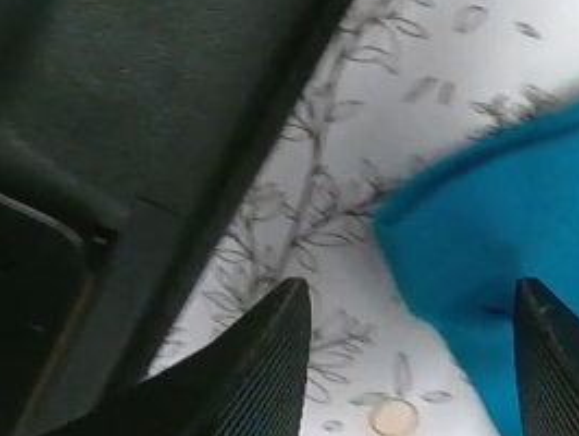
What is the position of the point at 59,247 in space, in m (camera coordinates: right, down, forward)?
(-0.039, 0.005, 0.154)

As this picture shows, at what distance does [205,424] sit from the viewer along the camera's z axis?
0.086 m

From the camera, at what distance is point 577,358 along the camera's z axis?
10.0 centimetres

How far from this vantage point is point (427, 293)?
151 mm

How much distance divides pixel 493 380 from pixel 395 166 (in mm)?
46

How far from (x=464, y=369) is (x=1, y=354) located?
8.4cm

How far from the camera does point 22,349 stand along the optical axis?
162 millimetres

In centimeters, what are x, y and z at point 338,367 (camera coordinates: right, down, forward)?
(0.9, 2.8, 16.2)

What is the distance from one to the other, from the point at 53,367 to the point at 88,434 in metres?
0.083

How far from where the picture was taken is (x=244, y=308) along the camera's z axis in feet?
0.518

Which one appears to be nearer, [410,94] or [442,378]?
[410,94]

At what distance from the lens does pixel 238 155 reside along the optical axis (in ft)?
0.485

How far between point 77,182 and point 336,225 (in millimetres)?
45

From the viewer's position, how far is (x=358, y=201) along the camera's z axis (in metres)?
0.148

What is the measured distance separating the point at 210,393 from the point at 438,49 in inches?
2.75

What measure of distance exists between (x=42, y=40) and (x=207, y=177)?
0.112 ft

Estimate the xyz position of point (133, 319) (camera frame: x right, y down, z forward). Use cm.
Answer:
(-2.8, 1.8, 16.3)

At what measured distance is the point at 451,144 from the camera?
0.467ft

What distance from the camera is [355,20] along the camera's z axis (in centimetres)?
13.5
